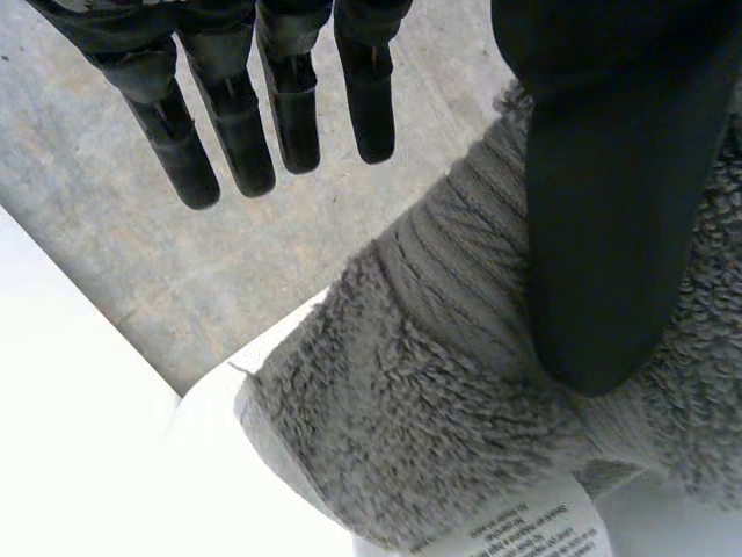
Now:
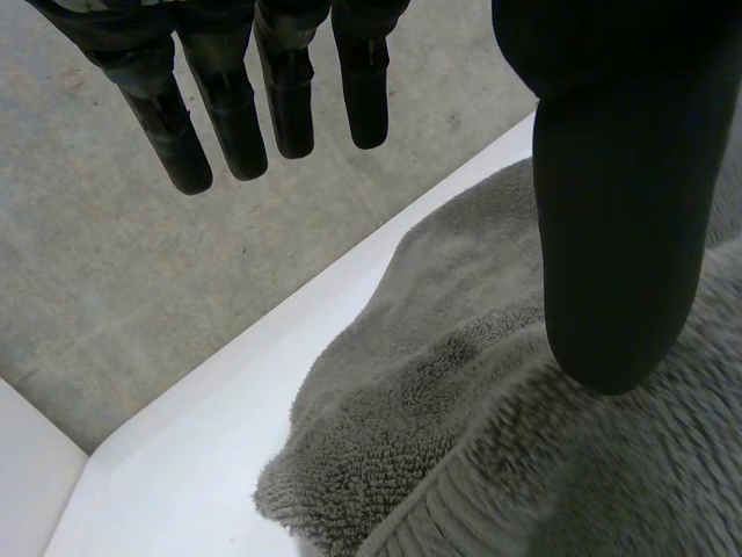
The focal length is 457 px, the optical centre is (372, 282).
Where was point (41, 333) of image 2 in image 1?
[138, 276]
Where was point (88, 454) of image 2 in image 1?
[180, 396]
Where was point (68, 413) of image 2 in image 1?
[163, 355]
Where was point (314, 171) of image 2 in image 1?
[411, 115]
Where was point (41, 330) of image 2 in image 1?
[138, 272]
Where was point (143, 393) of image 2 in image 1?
[231, 341]
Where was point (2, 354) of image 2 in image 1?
[105, 294]
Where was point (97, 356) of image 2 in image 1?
[190, 302]
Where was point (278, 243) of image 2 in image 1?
[370, 193]
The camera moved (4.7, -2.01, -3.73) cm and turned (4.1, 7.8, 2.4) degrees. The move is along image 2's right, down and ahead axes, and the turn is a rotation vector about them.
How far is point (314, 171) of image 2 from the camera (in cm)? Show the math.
Same point in image 1: (411, 115)
Lens distortion: small
Without the rotation = (411, 115) rotated by (-4.1, -7.8, -2.4) degrees = (342, 151)
Disparity in x = 342 - 314 = 28 px
Pixels from centre = 342 - 372 = -30 px
Depth = (focal length * move right - pixels from centre * move ahead) / disparity = (457 * 4.7 - (-30) * (-3.73)) / 28 = (2147.9 - 111.9) / 28 = 2036 / 28 = 72.7 cm
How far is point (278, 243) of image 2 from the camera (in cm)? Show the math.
Same point in image 1: (370, 193)
Lens distortion: small
Without the rotation = (370, 193) rotated by (-4.1, -7.8, -2.4) degrees = (305, 227)
Disparity in x = 305 - 278 = 27 px
Pixels from centre = 305 - 372 = -67 px
Depth = (focal length * move right - pixels from centre * move ahead) / disparity = (457 * 4.7 - (-67) * (-3.73)) / 27 = (2147.9 - 249.91) / 27 = 1897.99 / 27 = 70.3 cm
